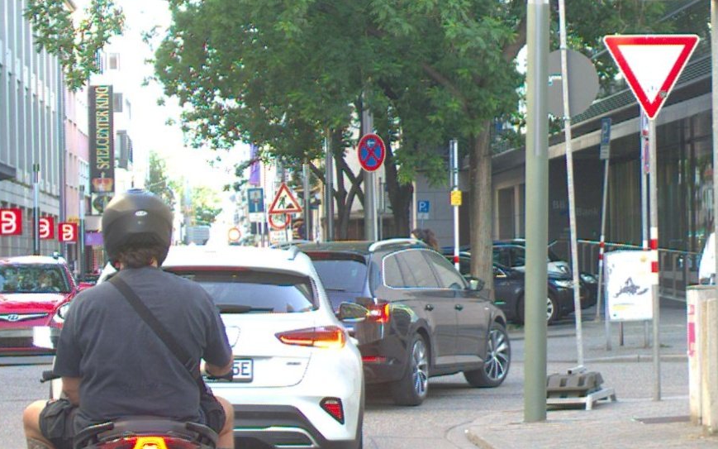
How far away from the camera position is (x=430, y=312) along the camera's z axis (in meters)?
24.9

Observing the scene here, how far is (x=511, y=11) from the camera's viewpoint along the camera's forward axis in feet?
141

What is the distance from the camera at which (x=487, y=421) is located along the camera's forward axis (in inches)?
937

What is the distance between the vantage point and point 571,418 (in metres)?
22.6

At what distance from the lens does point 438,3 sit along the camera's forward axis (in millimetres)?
37532

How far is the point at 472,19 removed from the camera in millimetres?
37542

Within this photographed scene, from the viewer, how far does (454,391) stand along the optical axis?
27177 millimetres

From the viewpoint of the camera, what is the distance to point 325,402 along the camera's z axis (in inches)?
618

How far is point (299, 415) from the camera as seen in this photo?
51.2 ft
